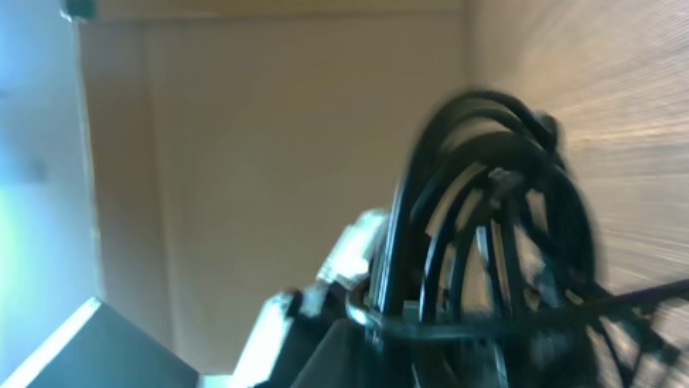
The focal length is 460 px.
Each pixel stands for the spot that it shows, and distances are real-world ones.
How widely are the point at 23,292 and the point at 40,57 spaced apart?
1.148 metres

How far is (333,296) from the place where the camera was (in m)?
0.179

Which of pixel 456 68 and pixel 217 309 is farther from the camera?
pixel 217 309

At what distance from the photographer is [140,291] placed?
94.7 cm

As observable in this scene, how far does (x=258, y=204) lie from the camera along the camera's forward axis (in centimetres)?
88.9

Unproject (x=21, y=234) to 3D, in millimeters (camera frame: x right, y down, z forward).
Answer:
(-1566, 193, 2356)

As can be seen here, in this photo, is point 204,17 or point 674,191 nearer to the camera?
point 674,191

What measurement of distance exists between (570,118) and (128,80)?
0.814 m

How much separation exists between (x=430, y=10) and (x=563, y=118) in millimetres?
483

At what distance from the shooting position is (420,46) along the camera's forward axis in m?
0.812

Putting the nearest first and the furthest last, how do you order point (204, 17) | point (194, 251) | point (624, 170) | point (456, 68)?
point (624, 170), point (456, 68), point (204, 17), point (194, 251)

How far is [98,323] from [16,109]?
102.54 inches

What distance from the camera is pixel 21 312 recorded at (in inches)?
94.55

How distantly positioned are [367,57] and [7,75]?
7.281 feet

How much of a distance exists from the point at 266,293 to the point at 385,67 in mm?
485

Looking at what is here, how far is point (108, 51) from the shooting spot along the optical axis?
89.9cm

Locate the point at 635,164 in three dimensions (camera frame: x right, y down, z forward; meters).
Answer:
(0.194, -0.019, 0.289)

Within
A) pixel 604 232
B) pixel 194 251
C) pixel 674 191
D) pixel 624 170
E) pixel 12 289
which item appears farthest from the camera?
pixel 12 289

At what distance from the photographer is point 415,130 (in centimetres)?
82.6

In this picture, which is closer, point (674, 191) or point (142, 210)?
point (674, 191)

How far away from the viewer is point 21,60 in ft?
7.413

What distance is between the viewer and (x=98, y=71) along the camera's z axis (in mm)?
906

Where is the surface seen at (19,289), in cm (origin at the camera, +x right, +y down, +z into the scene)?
(-159.3, 46.6, 239.0)
